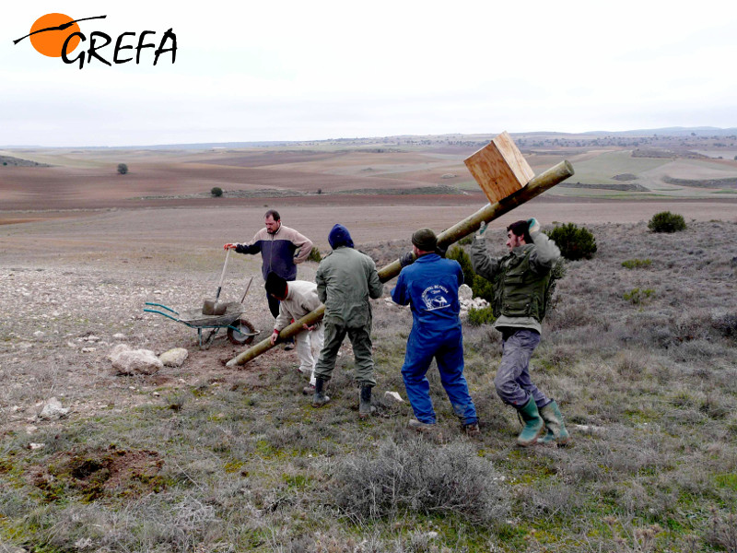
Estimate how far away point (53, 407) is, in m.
5.324
